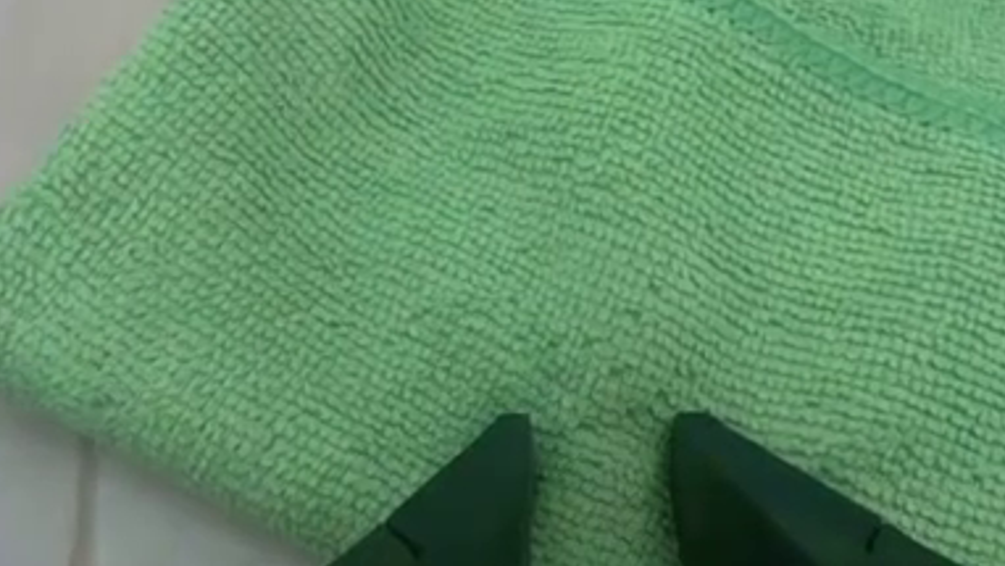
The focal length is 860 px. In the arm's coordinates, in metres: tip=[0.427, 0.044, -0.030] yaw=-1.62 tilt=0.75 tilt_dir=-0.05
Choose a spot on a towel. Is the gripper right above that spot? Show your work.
Towel: at (548, 148)
Where the gripper would land: (602, 448)
Gap right in the image ≈ -0.007 m
Gap up in the image ≈ 0.040 m
Image right, in the arm's axes = (cos(yaw), sin(yaw)) = (cos(-1.62), sin(-1.62)) = (-0.049, -0.999)
Image up, in the arm's axes = (-sin(yaw), cos(yaw)) = (0.999, -0.049)
Move = gap right × image right + gap up × image up = -0.007 × (-0.049, -0.999) + 0.040 × (0.999, -0.049) = (0.040, 0.005) m
Target = tip + move = (0.427, 0.044) + (0.040, 0.005) = (0.467, 0.049) m
Length of the move = √(0.040² + 0.005²) = 0.040 m
Lined up (within 0.02 m)? 0.040 ≥ 0.02, so no
